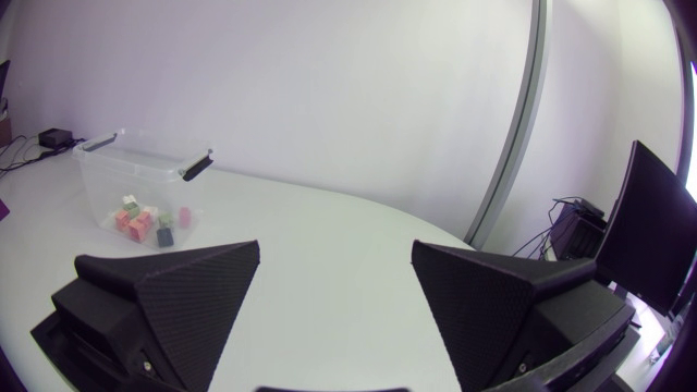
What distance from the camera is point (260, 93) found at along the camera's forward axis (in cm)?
68.9

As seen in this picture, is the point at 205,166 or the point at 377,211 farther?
the point at 377,211

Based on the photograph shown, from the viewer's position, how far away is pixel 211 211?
53.6 cm

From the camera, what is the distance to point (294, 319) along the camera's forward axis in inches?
13.10

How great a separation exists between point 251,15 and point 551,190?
149.2cm

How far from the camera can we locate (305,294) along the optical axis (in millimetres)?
388

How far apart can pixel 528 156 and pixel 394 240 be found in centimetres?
75.7

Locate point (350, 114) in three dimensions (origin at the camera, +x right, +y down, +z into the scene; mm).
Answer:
(35, -210, 739)

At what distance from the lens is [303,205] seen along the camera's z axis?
0.683m

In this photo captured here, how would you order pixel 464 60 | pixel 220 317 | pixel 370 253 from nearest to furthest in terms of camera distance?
pixel 220 317 < pixel 370 253 < pixel 464 60

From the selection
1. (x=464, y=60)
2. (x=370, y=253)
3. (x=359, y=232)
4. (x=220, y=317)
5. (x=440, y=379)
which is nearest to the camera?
(x=220, y=317)

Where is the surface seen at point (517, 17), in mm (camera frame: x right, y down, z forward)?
(701, -649, 610)

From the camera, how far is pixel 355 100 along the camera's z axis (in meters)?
0.723

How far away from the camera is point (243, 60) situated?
2.112 ft

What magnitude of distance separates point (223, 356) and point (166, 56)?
857 millimetres

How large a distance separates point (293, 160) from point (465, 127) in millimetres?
604

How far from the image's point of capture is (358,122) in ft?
2.458

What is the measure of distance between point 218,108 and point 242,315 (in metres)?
0.624

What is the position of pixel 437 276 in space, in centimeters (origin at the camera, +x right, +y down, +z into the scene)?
(3.6, 3.4, 8.0)

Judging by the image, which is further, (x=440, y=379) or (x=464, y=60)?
(x=464, y=60)

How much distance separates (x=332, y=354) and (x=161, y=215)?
13.60 inches

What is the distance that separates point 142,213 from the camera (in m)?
0.331
